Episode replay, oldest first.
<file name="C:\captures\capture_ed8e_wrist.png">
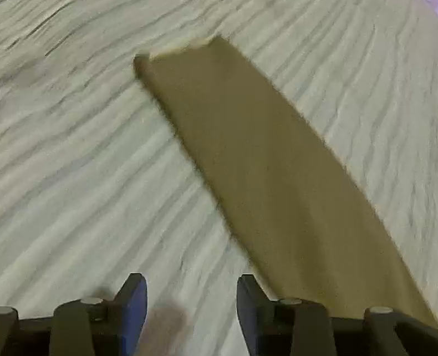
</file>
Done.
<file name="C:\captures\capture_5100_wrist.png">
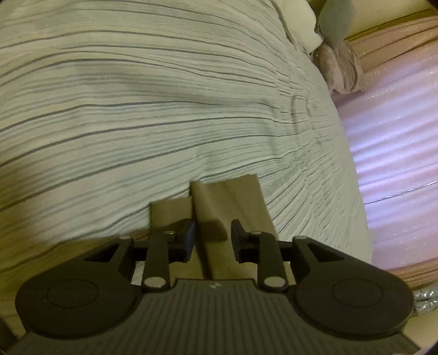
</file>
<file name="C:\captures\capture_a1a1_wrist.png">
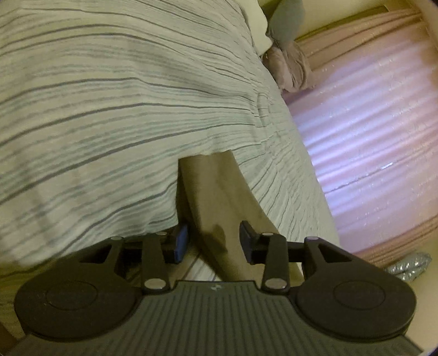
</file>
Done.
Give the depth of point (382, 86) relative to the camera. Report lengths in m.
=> about 1.276 meters
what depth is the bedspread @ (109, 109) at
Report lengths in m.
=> about 0.095 meters
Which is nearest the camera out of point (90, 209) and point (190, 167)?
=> point (90, 209)
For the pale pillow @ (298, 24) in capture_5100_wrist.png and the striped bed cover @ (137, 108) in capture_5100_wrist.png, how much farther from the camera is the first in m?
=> about 0.528 meters
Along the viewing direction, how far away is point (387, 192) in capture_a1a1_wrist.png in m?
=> about 1.498 meters
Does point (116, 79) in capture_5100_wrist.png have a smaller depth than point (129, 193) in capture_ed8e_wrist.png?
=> yes
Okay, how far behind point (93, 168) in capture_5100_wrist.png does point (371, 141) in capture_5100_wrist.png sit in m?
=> about 1.164 meters
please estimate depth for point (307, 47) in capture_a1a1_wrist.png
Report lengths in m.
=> about 1.434 meters
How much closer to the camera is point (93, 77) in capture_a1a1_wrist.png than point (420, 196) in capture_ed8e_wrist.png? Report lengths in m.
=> 0.308 meters
